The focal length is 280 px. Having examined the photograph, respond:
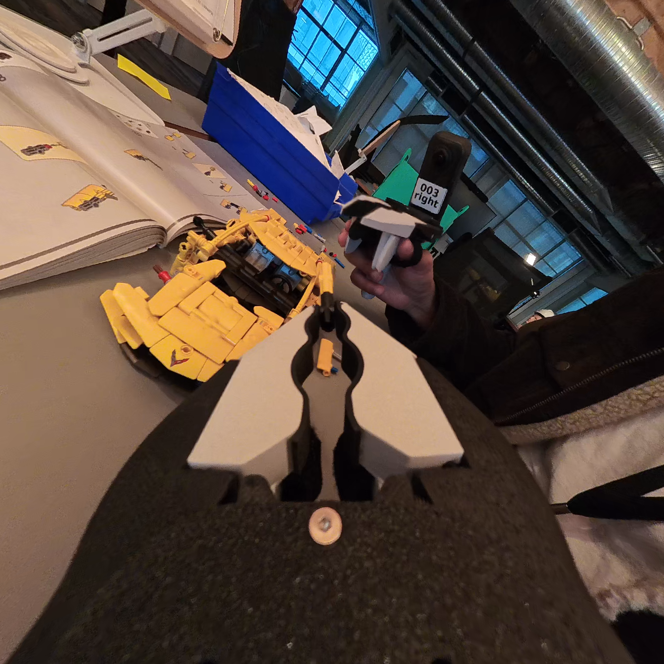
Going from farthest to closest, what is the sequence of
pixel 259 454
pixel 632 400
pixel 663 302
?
pixel 663 302 → pixel 632 400 → pixel 259 454

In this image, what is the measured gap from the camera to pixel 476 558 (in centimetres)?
4.6

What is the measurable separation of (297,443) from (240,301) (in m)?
0.153

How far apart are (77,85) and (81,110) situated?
140 mm

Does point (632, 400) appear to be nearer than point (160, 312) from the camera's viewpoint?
No

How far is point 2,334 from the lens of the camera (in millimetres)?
131

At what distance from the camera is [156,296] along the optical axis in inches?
6.16

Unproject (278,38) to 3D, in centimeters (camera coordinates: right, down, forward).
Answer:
(-23.4, -128.1, 121.8)

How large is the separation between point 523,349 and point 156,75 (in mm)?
3930

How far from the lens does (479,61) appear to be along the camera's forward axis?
4.199m

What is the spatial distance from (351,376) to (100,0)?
4695mm

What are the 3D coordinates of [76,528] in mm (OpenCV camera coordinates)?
(-98, 76, 107)

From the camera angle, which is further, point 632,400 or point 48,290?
point 632,400

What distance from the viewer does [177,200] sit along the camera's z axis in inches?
9.98

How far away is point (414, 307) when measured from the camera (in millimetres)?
398

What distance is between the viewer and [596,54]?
2408mm

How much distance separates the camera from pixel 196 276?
180 mm

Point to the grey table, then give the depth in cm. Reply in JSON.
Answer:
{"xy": [54, 359], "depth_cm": 13.7}

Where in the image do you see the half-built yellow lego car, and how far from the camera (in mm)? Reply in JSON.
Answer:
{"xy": [215, 305], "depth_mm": 177}
